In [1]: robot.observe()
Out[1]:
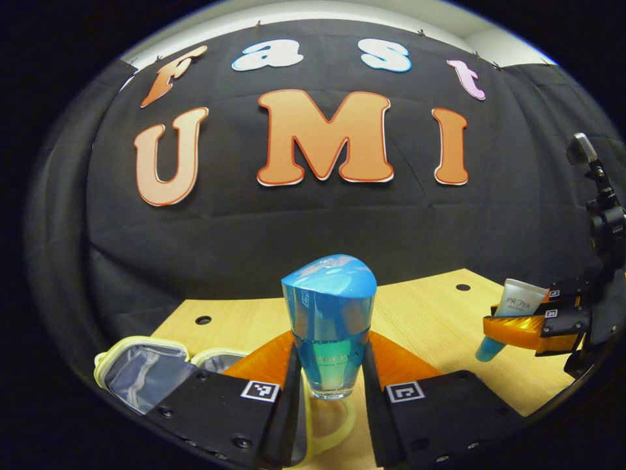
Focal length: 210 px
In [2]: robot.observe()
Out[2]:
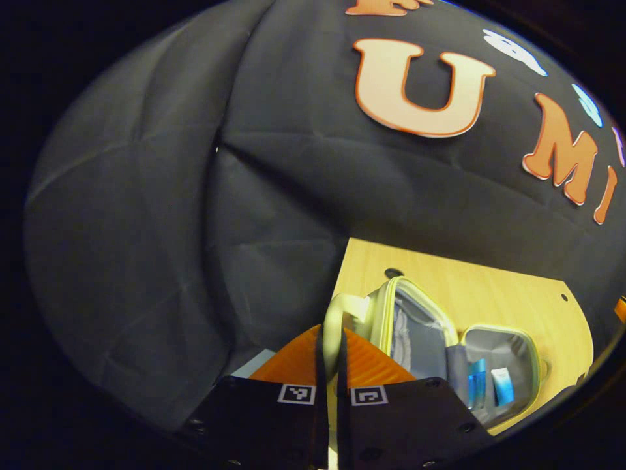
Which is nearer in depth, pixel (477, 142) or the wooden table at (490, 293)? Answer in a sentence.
Of pixel (477, 142) and the wooden table at (490, 293), the camera is closer to pixel (477, 142).
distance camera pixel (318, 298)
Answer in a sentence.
The distance between the lens and pixel (318, 298) is 0.794 m.
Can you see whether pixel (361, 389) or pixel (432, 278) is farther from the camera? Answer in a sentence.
Of pixel (361, 389) and pixel (432, 278), the camera is farther from pixel (432, 278).
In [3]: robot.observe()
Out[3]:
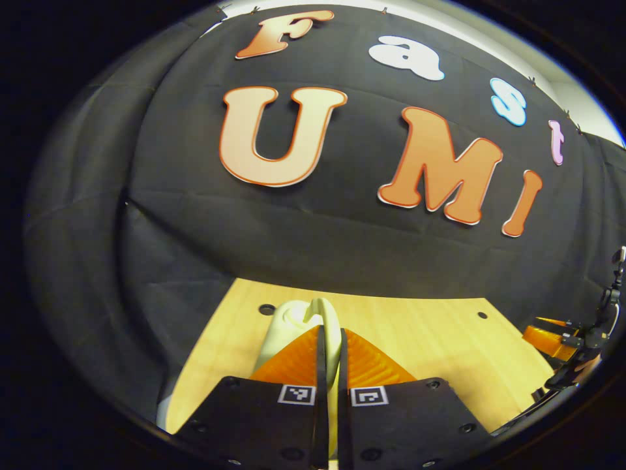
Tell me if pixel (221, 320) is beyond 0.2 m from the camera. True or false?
True.
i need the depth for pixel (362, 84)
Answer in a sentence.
Along the camera's viewing axis, pixel (362, 84) is 0.400 m out.
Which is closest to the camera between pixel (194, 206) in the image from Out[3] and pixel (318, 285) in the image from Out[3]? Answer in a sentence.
Looking at pixel (194, 206) in the image from Out[3] and pixel (318, 285) in the image from Out[3], what sits nearer the lens is pixel (194, 206) in the image from Out[3].
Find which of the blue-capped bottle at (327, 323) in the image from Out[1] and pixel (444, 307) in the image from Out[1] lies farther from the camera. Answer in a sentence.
Of the blue-capped bottle at (327, 323) in the image from Out[1] and pixel (444, 307) in the image from Out[1], the more remote from the camera is pixel (444, 307) in the image from Out[1].
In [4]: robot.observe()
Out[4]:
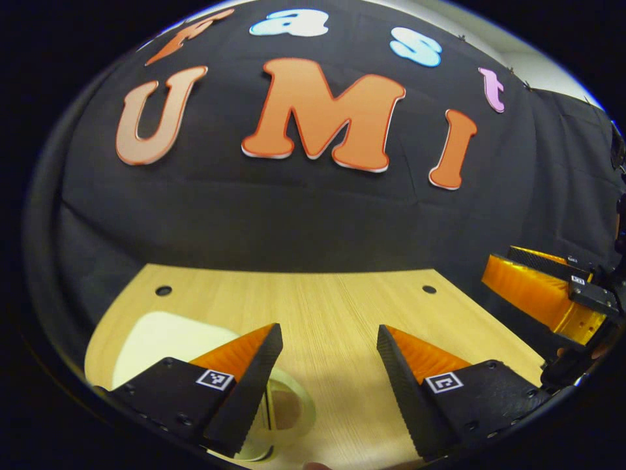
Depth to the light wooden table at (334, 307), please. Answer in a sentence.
Looking through the camera, the light wooden table at (334, 307) is about 0.533 m away.
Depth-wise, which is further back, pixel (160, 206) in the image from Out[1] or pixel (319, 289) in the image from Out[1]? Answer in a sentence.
For pixel (160, 206) in the image from Out[1] versus pixel (319, 289) in the image from Out[1], the deeper object is pixel (160, 206) in the image from Out[1].
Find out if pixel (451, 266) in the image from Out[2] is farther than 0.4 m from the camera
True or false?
True.
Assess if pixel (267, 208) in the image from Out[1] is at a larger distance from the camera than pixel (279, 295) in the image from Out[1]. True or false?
False.
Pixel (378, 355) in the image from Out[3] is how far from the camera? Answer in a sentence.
The range from the camera to pixel (378, 355) in the image from Out[3] is 0.093 m.
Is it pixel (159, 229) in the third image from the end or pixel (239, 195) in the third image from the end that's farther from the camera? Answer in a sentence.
Comparing how far pixel (159, 229) in the third image from the end and pixel (239, 195) in the third image from the end are from the camera, the farther is pixel (239, 195) in the third image from the end.
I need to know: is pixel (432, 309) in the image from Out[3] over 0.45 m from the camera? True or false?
True.
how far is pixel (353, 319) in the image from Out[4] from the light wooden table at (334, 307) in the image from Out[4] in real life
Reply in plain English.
Straight-line distance, the light wooden table at (334, 307) in the image from Out[4] to pixel (353, 319) in the image from Out[4]: 0.068 m.
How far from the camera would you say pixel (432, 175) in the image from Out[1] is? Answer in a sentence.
Measured from the camera, pixel (432, 175) in the image from Out[1] is 0.541 m away.
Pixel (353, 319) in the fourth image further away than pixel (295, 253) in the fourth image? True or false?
False.
